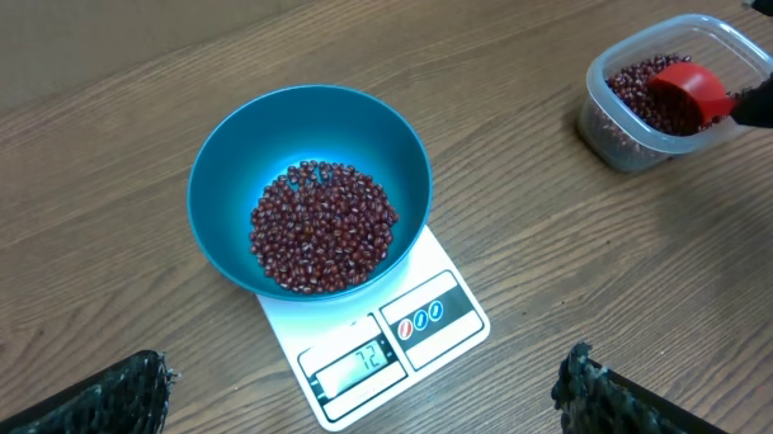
| the blue bowl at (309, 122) L/R of the jaws | left |
| the white scale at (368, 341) ahead of fingertips along the approach axis (centimeters) | 18 |
| approach-axis distance from fingertips to the blue bowl (centimeters) | 27 |
